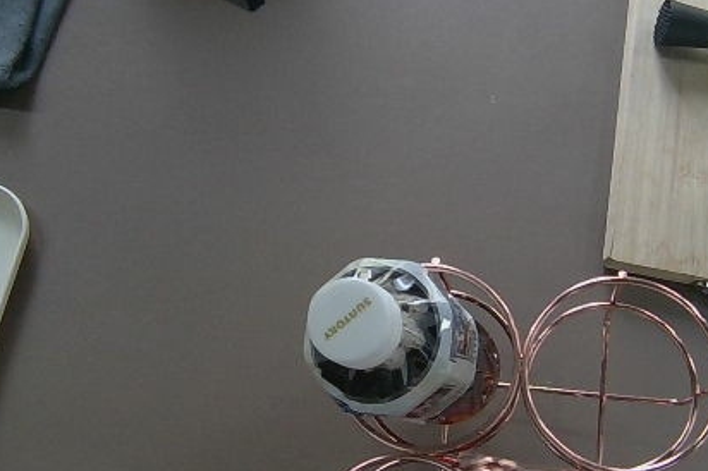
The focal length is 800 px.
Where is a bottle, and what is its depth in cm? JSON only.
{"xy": [394, 346], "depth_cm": 31.0}
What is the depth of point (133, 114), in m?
0.546
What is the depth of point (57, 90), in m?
0.548
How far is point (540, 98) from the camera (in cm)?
56.8
